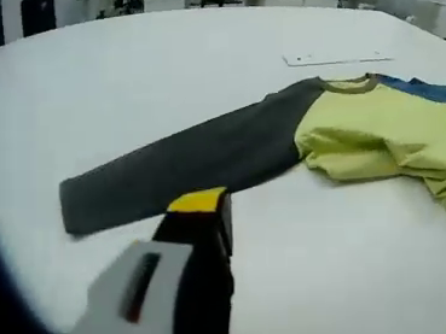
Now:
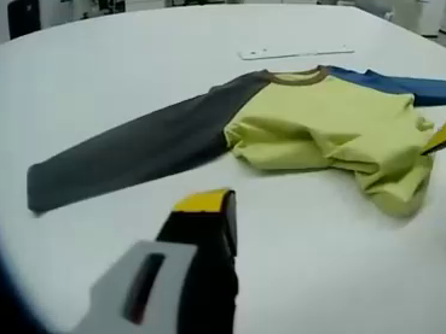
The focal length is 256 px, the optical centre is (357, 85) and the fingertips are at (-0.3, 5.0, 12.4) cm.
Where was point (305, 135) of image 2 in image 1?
[378, 144]
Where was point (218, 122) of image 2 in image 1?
[285, 133]
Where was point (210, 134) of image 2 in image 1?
[281, 145]
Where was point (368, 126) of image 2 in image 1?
[431, 134]
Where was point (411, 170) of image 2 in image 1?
out of view
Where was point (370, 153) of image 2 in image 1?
[443, 161]
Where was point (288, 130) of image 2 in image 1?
[359, 140]
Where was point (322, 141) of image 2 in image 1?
[396, 150]
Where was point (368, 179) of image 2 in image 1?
[440, 184]
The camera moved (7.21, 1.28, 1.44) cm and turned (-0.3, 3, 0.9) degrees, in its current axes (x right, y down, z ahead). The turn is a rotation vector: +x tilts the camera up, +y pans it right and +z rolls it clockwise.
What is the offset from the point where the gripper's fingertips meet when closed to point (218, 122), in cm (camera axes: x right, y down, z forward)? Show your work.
Same point in image 1: (285, 133)
Lens distortion: too large to triangulate
Estimated depth ≈ 30.3 cm
Right of the camera ≈ -18.7 cm
Down from the camera ≈ 4.9 cm
From the fingertips = (right, down, depth) − fingertips = (-18.7, 4.9, 30.3) − (-0.3, 5.0, 12.4) = (-18.4, -0.1, 17.9) cm
Is that point where the fingertips would close? no
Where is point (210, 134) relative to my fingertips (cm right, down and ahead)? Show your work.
Same point in image 1: (281, 145)
Lens distortion: too large to triangulate
Estimated depth ≈ 27.8 cm
Right of the camera ≈ -18.4 cm
Down from the camera ≈ 6.1 cm
From the fingertips = (right, down, depth) − fingertips = (-18.4, 6.1, 27.8) − (-0.3, 5.0, 12.4) = (-18.1, 1.1, 15.4) cm
Is that point where the fingertips would close? no
